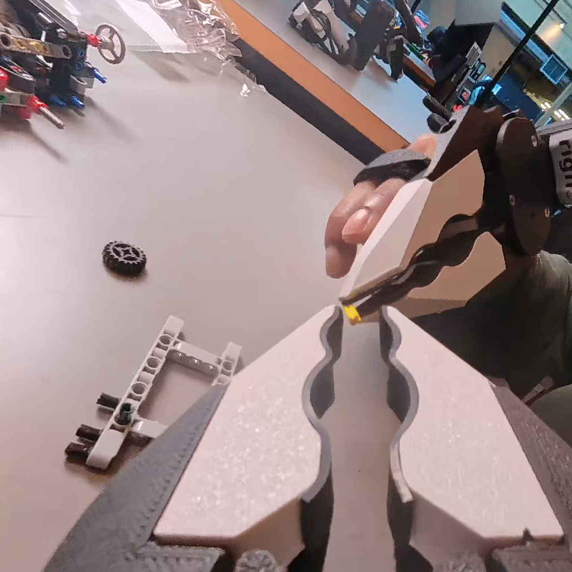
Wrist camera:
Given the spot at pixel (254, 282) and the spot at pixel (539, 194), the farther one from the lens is the spot at pixel (254, 282).
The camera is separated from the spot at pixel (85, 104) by 0.361 m.
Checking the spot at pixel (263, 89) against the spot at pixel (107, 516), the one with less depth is the spot at pixel (107, 516).
